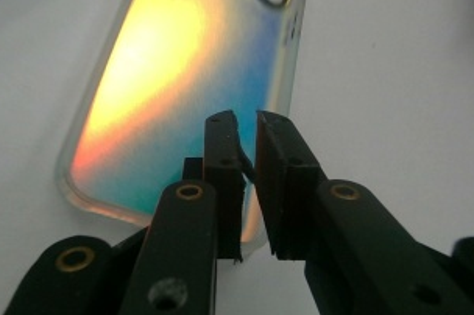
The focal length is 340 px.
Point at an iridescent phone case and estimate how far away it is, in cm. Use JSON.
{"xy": [197, 61], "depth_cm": 13.6}
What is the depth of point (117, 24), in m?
0.126
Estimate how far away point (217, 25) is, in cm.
14.5
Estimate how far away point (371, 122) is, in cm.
17.1
